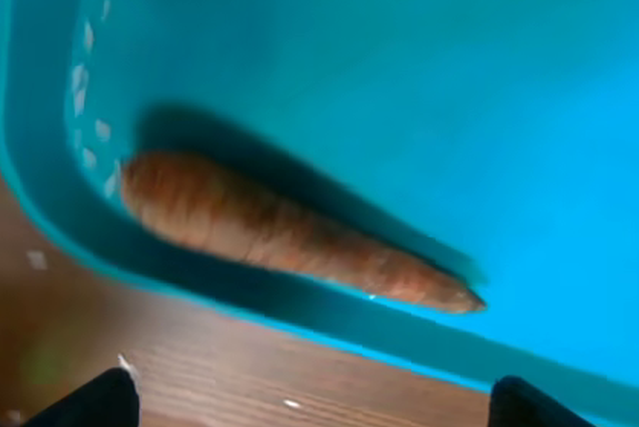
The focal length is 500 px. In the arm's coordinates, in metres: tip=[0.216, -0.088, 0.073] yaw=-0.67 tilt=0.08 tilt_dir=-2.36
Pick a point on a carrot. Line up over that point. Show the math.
Carrot: at (282, 231)
Where the gripper would land: (314, 228)
Gap right in the image ~ -0.008 m
Gap up in the image ~ 0.001 m
Image right, in the arm's axes = (cos(yaw), sin(yaw)) = (cos(-0.67), sin(-0.67)) = (0.784, -0.621)
Image up, in the arm's axes = (-sin(yaw), cos(yaw)) = (0.621, 0.784)
Move = gap right * image right + gap up * image up = -0.008 * (0.784, -0.621) + 0.001 * (0.621, 0.784) = (-0.006, 0.006) m
New position = tip + move = (0.216, -0.088) + (-0.006, 0.006) = (0.210, -0.082) m
Distance to move = sqrt((-0.006)**2 + 0.006**2) = 0.008 m
Lined up to begin with (within 0.02 m)? 0.008 < 0.02, so yes
